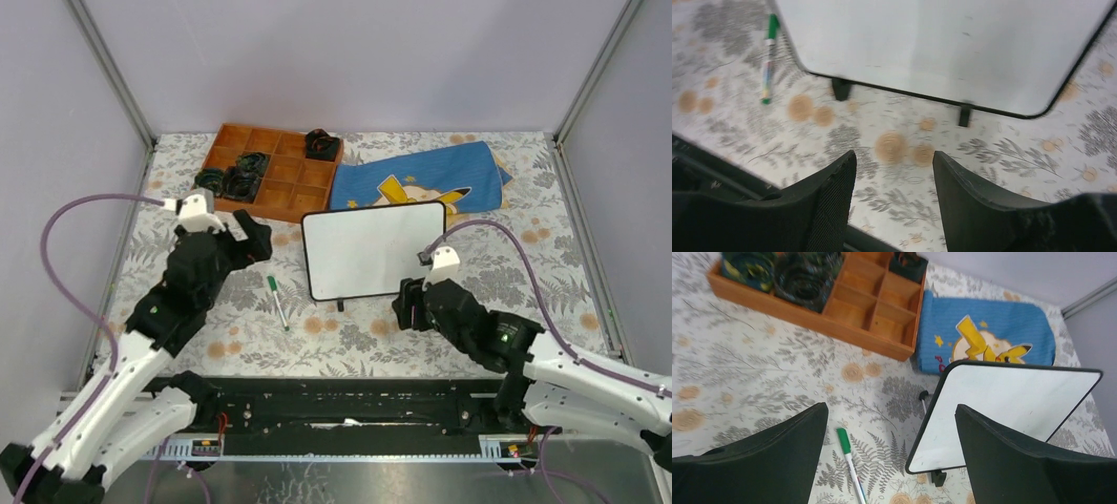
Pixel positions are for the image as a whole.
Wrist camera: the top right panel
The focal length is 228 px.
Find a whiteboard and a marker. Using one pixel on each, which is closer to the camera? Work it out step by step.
Whiteboard: pixel (944, 47), depth: about 20.8 cm
Marker: pixel (769, 57), depth: about 34.8 cm
Compare the depths: 20.8 < 34.8
Closer to the camera: whiteboard
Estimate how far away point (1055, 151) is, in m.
0.247
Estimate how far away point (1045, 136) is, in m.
0.251
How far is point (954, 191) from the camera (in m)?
0.099
